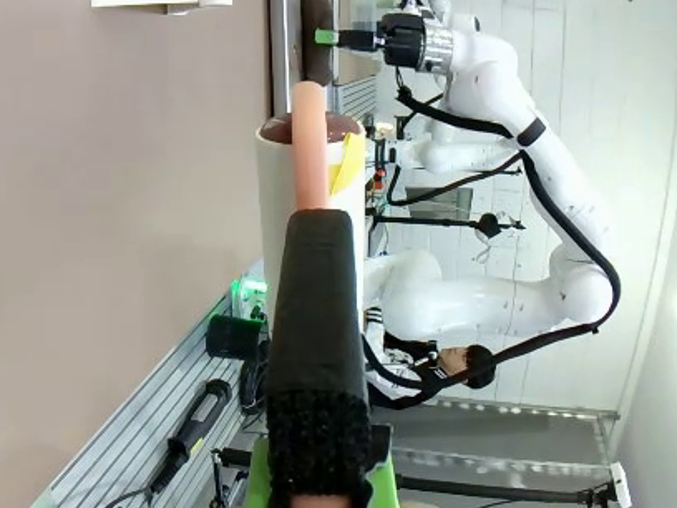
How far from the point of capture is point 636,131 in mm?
3477

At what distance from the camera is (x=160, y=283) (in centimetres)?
56.0

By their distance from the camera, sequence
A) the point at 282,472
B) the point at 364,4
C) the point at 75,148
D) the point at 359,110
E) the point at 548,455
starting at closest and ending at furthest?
the point at 282,472, the point at 75,148, the point at 364,4, the point at 359,110, the point at 548,455

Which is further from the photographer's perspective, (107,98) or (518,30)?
(518,30)

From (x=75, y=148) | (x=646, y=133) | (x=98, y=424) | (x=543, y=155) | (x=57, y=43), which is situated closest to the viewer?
(x=57, y=43)

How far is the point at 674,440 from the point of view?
3.008 m

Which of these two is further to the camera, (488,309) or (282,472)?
(488,309)

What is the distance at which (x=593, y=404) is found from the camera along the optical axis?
162.73 inches

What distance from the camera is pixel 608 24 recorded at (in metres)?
3.311

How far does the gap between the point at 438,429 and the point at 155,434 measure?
11.845 feet

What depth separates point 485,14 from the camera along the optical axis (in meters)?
3.502

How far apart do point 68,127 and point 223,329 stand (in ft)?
2.311

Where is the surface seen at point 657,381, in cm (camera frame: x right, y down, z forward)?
(206.3, 78.2, 343.3)

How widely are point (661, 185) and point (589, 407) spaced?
5.600 feet

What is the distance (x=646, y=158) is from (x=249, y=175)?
11.405 feet

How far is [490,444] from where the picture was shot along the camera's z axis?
4028mm

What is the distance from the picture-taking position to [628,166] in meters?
3.562

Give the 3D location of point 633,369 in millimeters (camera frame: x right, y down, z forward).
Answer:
(2119, 794, 3903)

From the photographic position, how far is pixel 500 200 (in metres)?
3.646

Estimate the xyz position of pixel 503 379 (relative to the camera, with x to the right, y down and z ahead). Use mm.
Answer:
(1229, 908, 4267)

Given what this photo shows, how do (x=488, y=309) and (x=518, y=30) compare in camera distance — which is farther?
(x=518, y=30)

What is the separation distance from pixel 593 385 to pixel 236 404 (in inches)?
142.53

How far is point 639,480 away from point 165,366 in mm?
3593
